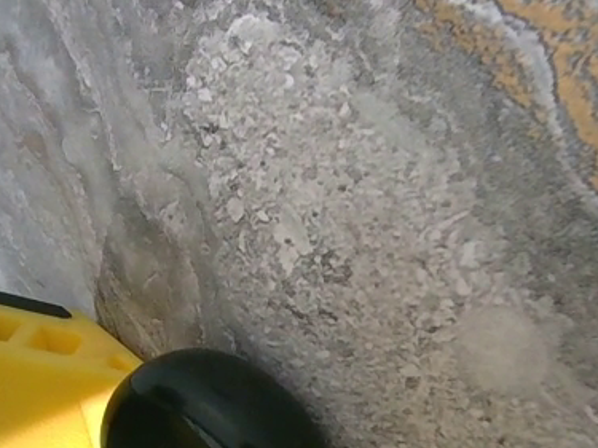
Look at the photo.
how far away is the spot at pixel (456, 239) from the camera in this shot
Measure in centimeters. About 7.8 cm.
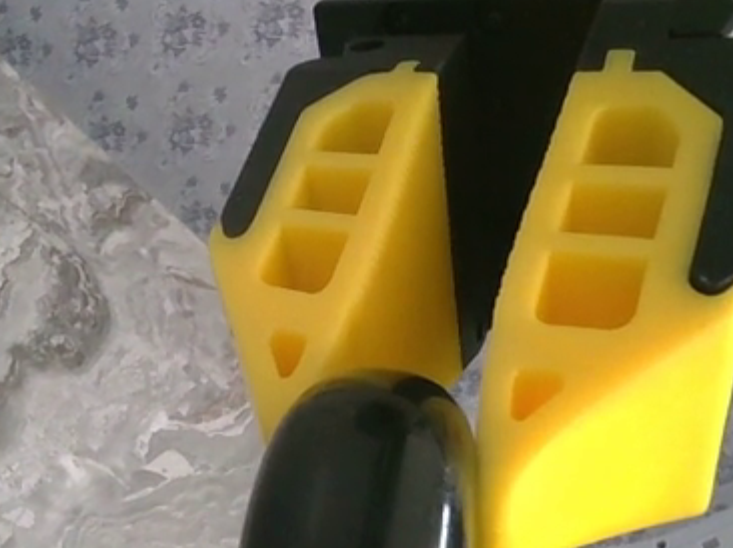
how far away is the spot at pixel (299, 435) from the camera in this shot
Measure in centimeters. About 7.2 cm.
